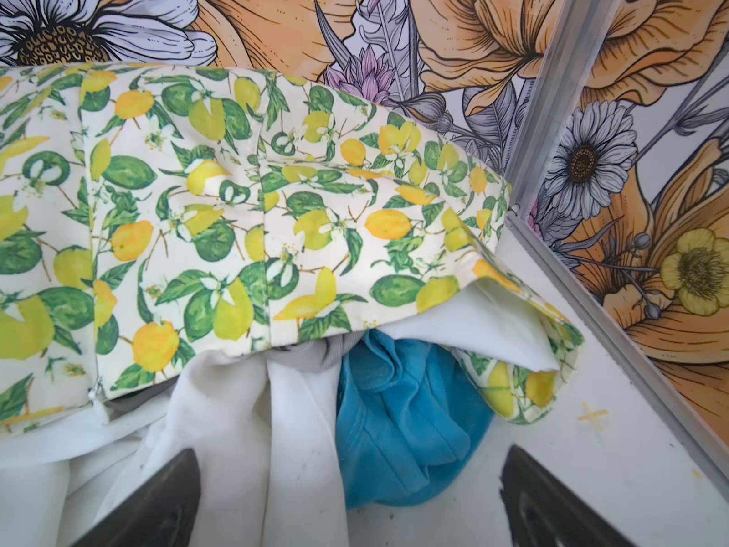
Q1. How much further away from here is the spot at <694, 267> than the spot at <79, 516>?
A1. 12.1 cm

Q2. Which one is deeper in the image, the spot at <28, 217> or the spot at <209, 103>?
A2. the spot at <209, 103>

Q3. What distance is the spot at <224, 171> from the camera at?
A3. 17.7 cm

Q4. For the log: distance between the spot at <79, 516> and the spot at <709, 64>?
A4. 51.4 cm

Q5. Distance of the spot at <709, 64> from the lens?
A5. 26.2 cm

